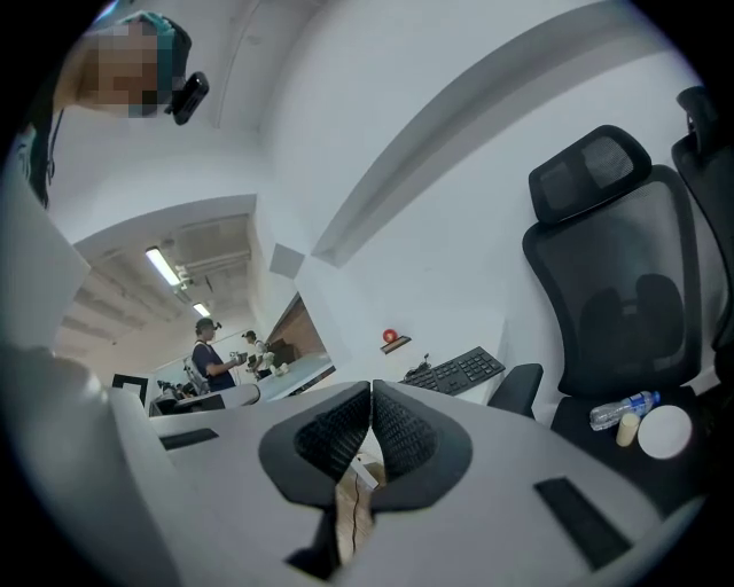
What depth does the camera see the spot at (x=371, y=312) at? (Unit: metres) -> 1.114 meters
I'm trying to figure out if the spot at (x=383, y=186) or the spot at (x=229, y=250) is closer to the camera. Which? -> the spot at (x=383, y=186)
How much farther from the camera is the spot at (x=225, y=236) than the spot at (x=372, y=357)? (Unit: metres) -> 1.689 meters
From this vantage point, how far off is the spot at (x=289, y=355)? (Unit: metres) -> 2.898 meters
